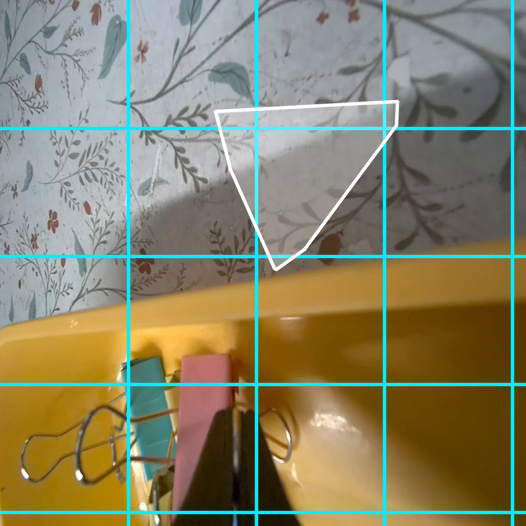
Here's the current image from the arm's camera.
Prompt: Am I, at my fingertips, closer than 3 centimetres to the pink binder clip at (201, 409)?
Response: yes

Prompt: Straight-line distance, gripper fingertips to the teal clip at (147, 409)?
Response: 7.0 centimetres

